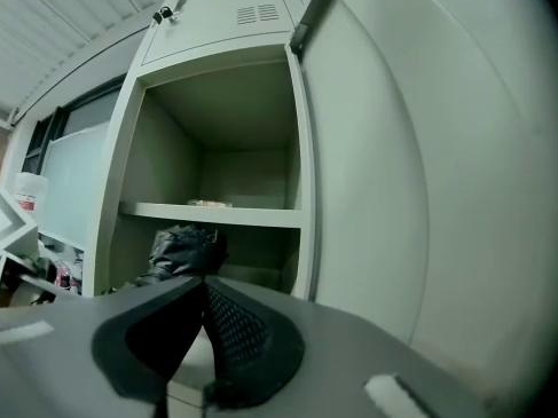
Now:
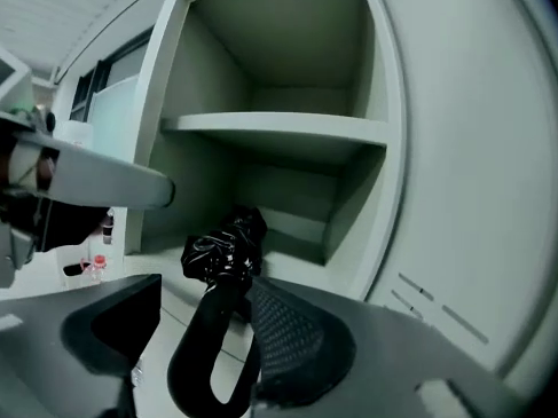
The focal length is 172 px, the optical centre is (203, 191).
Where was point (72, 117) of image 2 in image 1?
[26, 163]
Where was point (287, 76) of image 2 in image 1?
[232, 143]
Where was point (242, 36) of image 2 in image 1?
[191, 115]
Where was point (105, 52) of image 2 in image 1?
[65, 99]
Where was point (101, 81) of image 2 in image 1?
[58, 128]
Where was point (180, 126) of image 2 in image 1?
[137, 212]
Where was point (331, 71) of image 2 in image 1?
[270, 138]
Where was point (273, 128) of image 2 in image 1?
[216, 220]
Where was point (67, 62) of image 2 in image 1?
[26, 104]
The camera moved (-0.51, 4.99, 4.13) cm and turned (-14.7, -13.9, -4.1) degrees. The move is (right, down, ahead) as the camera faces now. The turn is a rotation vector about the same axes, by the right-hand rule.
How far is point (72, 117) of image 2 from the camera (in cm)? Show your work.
In image 1: (26, 163)
Lens distortion: too large to triangulate
Depth by eye ~ 255.0 cm
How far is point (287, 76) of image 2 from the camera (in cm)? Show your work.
In image 1: (232, 143)
Lens distortion: too large to triangulate
Depth by eye ~ 38.5 cm
